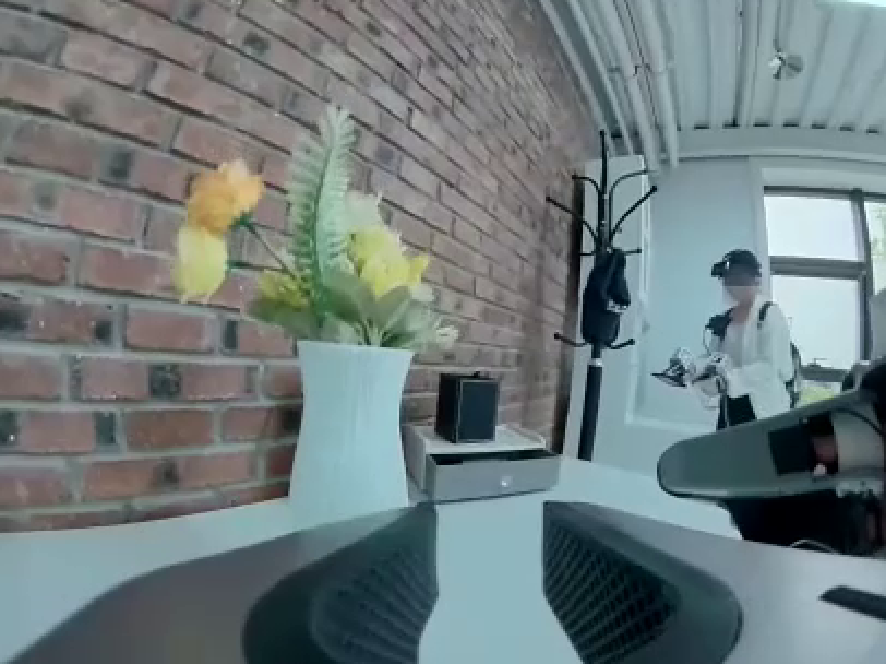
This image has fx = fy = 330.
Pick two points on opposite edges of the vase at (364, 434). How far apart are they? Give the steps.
Physical size: about 7.0 cm
Edge pixels: (299, 433), (400, 436)
Size in pixels = sqrt((400 - 299)^2 + (436 - 433)^2) = 101 px
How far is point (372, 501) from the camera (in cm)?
21.4
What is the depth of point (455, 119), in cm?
71.6
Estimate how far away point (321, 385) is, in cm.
19.8
